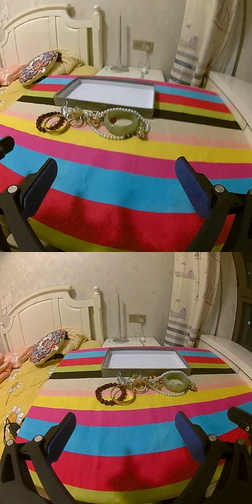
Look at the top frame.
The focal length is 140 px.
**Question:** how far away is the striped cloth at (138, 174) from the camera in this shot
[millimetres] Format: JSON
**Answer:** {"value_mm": 237}

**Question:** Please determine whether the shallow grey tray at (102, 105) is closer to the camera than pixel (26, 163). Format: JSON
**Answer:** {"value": false}

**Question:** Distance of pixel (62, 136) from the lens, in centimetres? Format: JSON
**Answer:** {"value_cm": 29.6}

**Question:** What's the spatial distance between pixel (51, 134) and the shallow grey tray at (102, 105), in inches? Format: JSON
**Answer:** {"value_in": 5.8}

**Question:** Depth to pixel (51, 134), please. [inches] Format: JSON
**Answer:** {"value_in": 11.7}

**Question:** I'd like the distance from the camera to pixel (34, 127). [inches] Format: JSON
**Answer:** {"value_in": 12.2}

